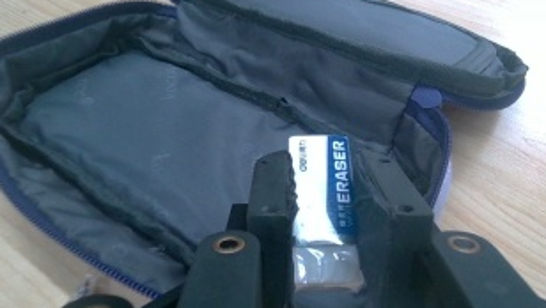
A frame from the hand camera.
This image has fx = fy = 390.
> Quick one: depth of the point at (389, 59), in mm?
174 millimeters
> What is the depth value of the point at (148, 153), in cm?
19.3 centimeters
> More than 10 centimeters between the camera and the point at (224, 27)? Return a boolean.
true
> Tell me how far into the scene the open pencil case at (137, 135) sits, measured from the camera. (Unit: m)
0.200 meters
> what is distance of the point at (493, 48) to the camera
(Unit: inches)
8.2 inches
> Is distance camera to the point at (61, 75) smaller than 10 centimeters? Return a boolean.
false
